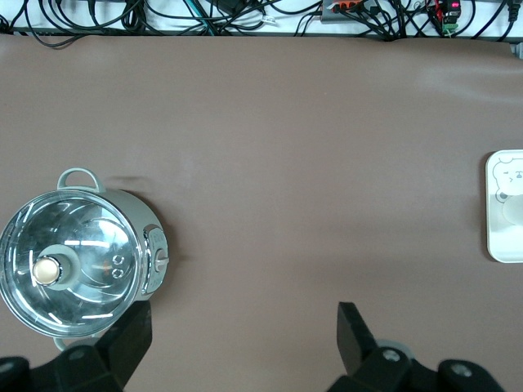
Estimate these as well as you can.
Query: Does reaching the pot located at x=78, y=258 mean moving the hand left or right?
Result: left
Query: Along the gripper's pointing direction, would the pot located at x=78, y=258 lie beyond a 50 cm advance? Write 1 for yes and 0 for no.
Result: 0
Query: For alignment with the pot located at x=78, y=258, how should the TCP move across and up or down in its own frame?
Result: left: 27.7 cm, down: 5.7 cm
